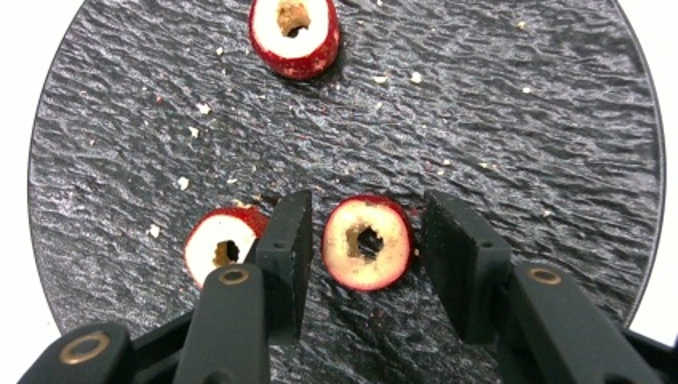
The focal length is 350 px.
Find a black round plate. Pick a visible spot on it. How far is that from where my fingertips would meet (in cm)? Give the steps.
Where the fingertips would meet: pixel (365, 212), depth: about 11.2 cm
Black round plate: pixel (518, 120), depth: about 10.8 cm
Forward = object depth - fingertip depth = 10.8 - 11.2 = -0.4 cm
Right of the fingertips: about 4.8 cm
Down from the fingertips: about -2.9 cm
Straight-line distance = sqrt(forward^2 + right^2 + down^2) = sqrt((-0.4)^2 + 4.8^2 + (-2.9)^2) = 5.6 cm
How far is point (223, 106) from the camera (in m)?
0.132
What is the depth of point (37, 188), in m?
0.130
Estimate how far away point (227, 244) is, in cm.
11.3
